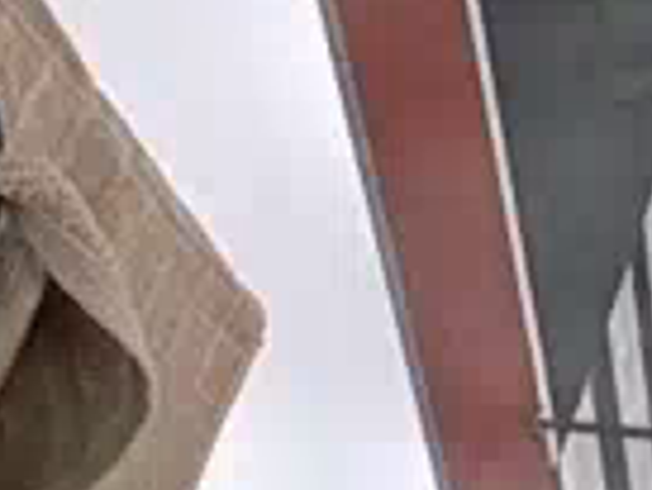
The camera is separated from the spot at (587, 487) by 14.7 feet.
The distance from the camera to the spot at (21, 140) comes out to 1.4 feet.
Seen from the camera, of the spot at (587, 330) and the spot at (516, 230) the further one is the spot at (587, 330).
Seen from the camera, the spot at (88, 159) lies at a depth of 1.5 feet.
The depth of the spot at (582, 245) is 14.5 feet.
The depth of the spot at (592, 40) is 15.1 feet.
